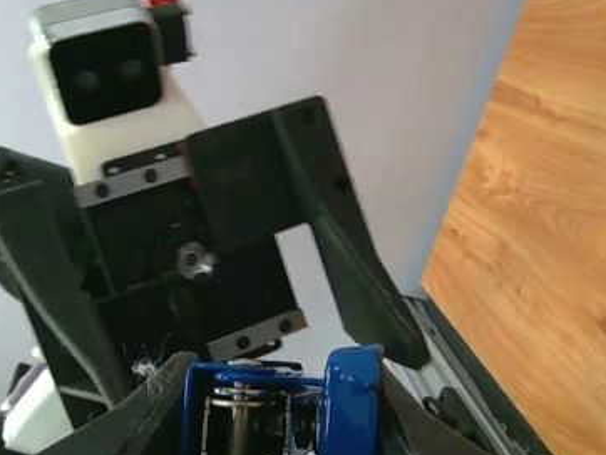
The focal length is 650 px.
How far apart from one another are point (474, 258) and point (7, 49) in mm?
558

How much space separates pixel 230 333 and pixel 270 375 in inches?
6.42

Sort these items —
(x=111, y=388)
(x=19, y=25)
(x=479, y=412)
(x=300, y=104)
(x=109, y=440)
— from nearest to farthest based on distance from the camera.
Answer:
(x=109, y=440)
(x=111, y=388)
(x=300, y=104)
(x=479, y=412)
(x=19, y=25)

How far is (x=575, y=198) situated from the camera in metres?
0.58

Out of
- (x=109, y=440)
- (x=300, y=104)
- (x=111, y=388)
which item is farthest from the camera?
(x=300, y=104)

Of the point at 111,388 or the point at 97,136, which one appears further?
the point at 97,136

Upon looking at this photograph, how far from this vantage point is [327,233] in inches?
9.95

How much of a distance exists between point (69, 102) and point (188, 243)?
71mm

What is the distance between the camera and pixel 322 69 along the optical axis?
78.2 centimetres

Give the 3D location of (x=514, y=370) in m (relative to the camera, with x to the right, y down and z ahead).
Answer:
(0.199, 0.134, 0.599)

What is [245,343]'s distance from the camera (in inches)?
10.88

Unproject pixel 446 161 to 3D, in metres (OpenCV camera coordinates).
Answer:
(0.182, -0.083, 0.837)

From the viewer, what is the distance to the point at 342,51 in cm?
77.8

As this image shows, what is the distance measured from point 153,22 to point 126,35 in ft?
0.04

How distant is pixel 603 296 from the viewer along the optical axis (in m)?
0.51

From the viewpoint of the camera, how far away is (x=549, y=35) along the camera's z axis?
2.260 ft

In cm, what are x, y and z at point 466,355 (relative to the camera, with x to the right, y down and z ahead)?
(17.8, 14.0, 69.9)

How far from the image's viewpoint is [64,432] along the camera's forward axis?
0.49 meters

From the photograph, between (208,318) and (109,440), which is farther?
(208,318)

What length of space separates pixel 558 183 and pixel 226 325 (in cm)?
43.6

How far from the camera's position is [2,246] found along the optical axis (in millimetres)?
228

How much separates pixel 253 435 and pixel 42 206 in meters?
0.17

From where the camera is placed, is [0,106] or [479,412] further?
[0,106]
